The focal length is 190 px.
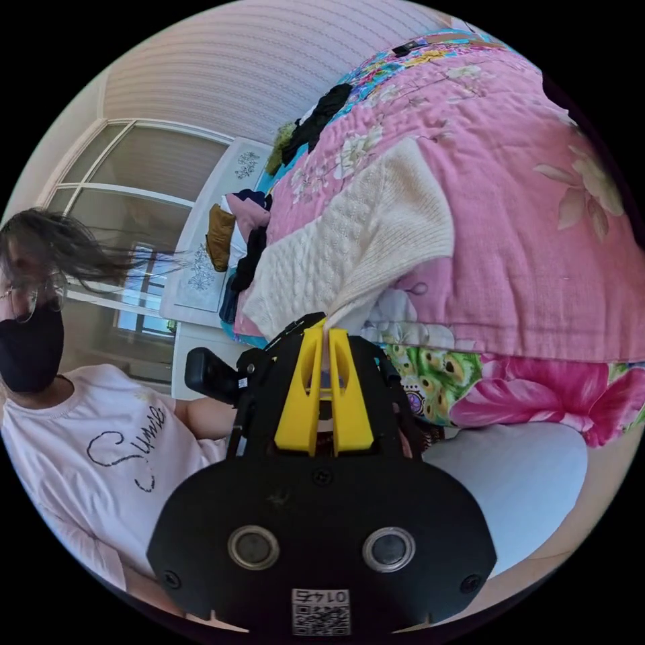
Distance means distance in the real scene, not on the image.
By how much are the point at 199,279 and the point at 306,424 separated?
4.677ft

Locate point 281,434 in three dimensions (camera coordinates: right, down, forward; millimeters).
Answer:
(-15, 37, 60)

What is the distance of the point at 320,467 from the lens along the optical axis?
46 mm

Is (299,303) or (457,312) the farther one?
(299,303)

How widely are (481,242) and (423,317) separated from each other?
9.1cm

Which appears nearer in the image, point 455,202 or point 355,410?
point 355,410

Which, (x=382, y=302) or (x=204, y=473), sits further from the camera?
(x=382, y=302)

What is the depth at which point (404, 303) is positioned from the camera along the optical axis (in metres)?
0.18

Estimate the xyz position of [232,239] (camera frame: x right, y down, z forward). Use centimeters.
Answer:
(-41.0, -39.7, 72.7)

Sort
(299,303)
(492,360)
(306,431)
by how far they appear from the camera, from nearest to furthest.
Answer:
(306,431)
(492,360)
(299,303)

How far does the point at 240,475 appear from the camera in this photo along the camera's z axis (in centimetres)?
4.3

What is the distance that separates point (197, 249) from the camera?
1105mm

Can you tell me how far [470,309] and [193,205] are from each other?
1.78 metres

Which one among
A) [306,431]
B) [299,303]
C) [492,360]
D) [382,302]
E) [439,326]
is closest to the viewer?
[306,431]

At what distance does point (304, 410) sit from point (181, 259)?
1500 mm

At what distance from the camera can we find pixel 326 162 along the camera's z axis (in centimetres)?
40.3

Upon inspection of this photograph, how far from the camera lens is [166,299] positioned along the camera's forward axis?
102.8 cm

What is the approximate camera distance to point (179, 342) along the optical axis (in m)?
1.18

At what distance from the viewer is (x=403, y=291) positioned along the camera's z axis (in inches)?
7.32

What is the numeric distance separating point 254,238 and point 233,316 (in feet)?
1.39

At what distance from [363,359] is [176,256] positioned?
59.87 inches

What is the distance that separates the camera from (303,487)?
41mm

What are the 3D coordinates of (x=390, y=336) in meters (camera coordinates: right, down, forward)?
(0.074, 0.008, 0.203)
